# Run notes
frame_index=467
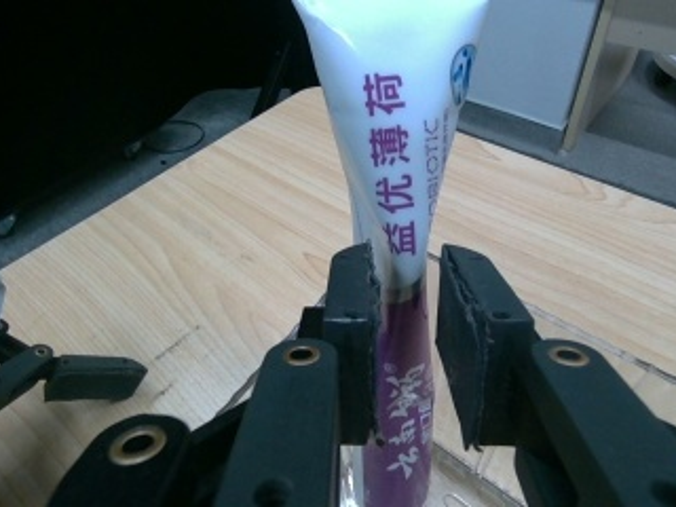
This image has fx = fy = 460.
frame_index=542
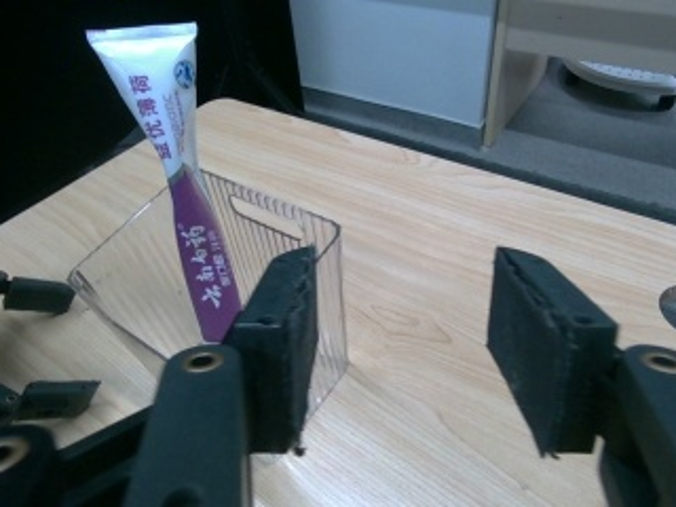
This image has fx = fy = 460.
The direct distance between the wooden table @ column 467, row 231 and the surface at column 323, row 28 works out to 137.8 cm.
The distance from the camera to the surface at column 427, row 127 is 155.7 cm.
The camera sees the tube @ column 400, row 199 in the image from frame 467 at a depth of 8.4 cm.
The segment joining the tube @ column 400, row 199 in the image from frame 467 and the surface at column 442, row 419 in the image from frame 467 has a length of 16.8 cm.
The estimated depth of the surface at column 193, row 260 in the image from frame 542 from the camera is 25.5 cm.
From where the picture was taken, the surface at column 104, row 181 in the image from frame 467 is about 149.7 cm away.
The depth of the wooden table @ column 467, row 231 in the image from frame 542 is 37.3 cm.
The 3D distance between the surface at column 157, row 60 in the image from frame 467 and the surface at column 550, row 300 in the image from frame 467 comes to 145.4 cm.
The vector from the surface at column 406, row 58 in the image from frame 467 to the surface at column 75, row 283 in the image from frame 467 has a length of 30.4 cm.
